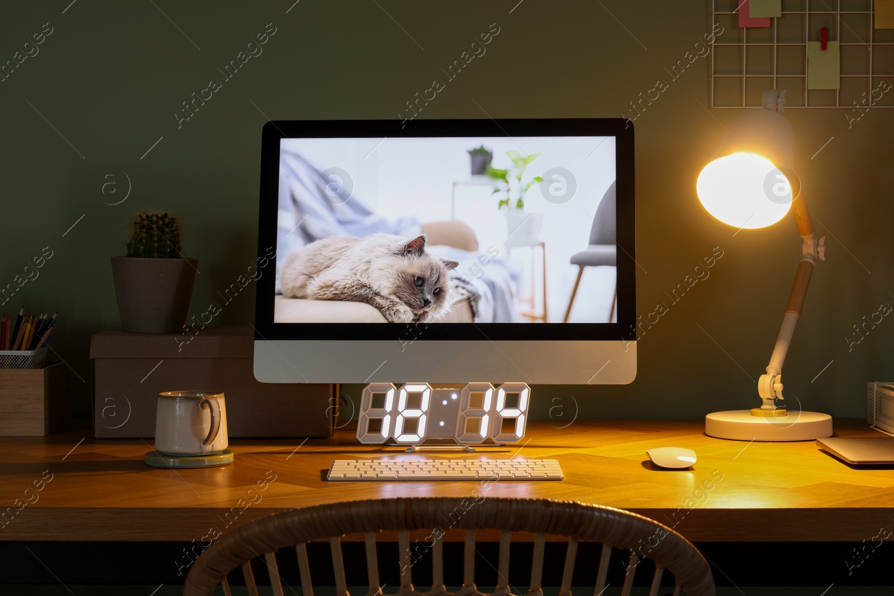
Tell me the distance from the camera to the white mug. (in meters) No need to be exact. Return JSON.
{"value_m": 1.3}
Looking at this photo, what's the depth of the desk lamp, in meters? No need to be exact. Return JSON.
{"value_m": 1.4}
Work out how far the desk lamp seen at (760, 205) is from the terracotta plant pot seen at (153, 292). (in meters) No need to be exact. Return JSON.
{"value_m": 0.9}
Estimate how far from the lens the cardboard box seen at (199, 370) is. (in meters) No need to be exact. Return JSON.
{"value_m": 1.4}
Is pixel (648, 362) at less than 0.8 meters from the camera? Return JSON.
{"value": false}
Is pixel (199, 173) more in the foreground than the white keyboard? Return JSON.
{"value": false}
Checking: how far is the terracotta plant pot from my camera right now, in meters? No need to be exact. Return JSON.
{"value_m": 1.4}
